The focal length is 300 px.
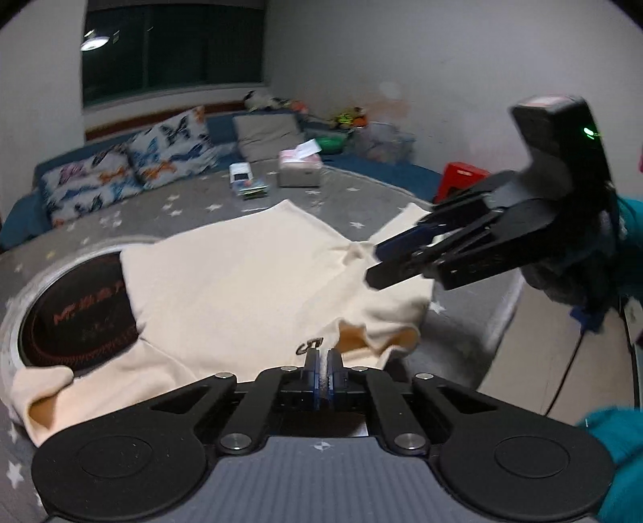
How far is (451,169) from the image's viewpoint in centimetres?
171.6

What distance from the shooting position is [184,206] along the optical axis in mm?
509

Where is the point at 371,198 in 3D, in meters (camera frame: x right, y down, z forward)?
(0.095, -0.168, 0.576)

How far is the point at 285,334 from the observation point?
0.254 meters

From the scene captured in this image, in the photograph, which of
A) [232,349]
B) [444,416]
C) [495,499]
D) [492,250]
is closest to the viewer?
[495,499]

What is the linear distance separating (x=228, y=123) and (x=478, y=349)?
7.992 feet

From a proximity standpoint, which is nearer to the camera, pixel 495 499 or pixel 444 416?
pixel 495 499

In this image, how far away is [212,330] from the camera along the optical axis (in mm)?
257

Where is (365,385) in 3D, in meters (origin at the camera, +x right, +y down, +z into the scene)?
(0.015, 0.035, 0.099)

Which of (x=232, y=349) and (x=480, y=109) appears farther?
(x=480, y=109)

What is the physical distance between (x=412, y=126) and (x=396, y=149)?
312 mm

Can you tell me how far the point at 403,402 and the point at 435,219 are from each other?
0.631ft

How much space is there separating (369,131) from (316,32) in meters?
1.351

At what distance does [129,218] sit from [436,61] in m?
2.314

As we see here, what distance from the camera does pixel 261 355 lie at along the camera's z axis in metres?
0.233

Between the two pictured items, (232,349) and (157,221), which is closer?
(232,349)

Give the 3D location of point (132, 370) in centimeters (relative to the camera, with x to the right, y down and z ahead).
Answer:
(-17.0, 7.8, 22.0)

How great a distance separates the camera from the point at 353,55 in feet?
6.826

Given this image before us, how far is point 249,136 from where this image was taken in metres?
2.156

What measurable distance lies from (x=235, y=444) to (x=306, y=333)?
0.195 meters

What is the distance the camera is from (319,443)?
0.061 m

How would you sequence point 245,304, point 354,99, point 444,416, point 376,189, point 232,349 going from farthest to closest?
point 354,99 → point 376,189 → point 245,304 → point 232,349 → point 444,416
